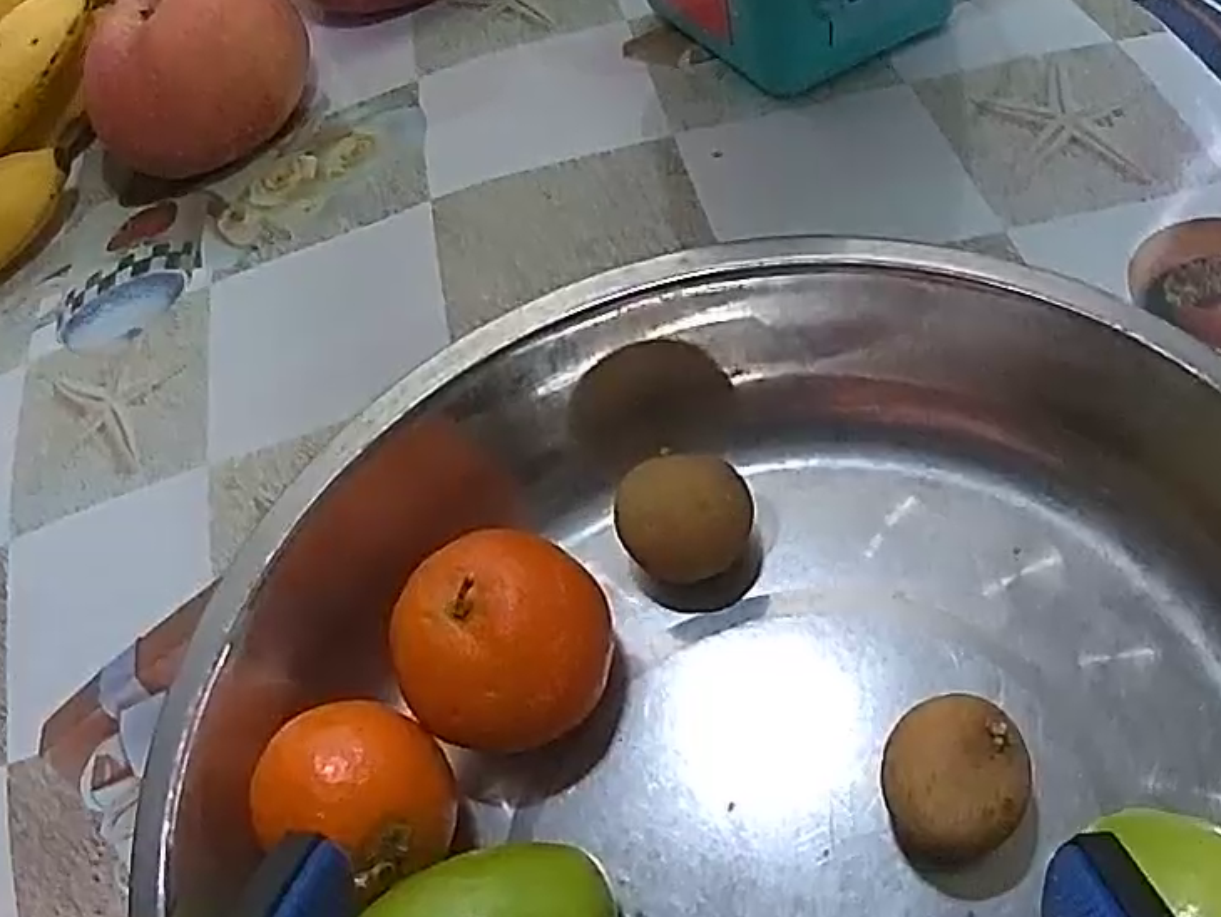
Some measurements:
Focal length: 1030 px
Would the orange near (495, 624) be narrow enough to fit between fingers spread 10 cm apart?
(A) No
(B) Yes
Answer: B
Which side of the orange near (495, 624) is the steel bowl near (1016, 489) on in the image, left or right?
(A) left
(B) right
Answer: B
